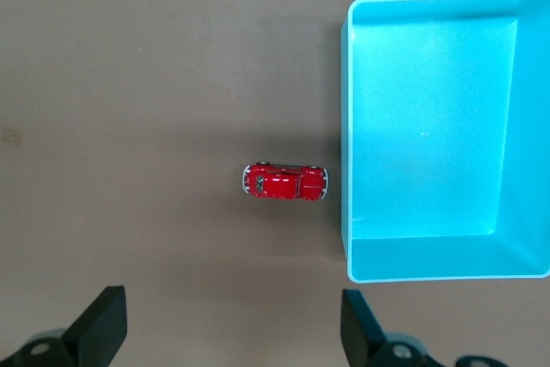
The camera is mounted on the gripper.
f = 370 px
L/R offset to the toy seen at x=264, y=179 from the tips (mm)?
18 mm right

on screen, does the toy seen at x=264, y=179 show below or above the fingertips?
above

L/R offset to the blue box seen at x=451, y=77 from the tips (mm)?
263 mm right

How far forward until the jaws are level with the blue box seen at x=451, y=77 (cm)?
~32.7 cm

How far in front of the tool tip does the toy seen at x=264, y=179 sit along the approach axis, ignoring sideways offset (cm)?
~31.8 cm

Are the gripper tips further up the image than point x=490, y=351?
yes

